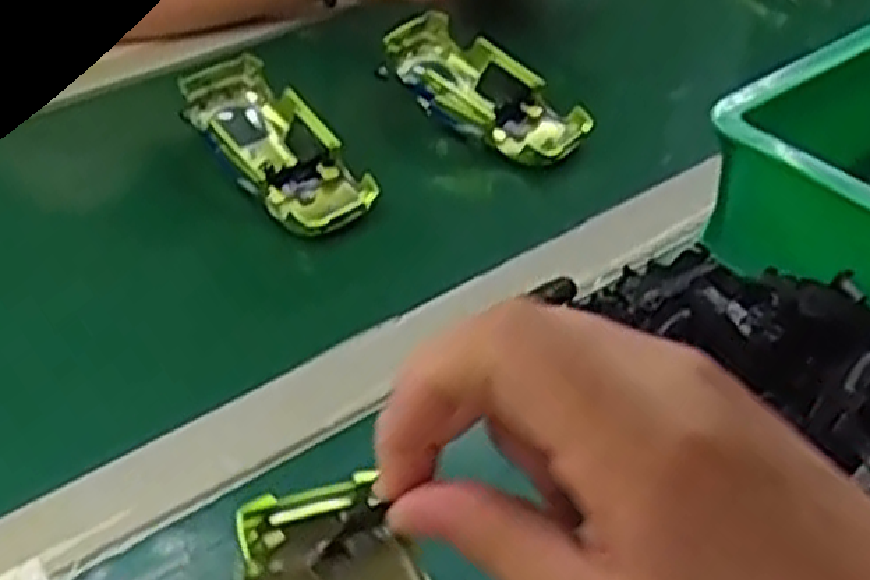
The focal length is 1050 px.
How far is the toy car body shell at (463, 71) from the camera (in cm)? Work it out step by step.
Opposite edges: (390, 30), (570, 155)
True size ≈ 13.1 cm
Size in the image = √((570 − 390)² + (155 − 30)²) = 219 px
Distance from the camera = focal length × true size ÷ size in the image = 1050 × 13.1 ÷ 219 = 62.8 cm
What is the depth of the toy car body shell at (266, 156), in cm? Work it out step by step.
Opposite edges: (200, 69), (347, 226)
True size ≈ 12.0 cm
Size in the image = √((347 − 200)² + (226 − 69)²) = 215 px
Distance from the camera = focal length × true size ÷ size in the image = 1050 × 12.0 ÷ 215 = 58.6 cm
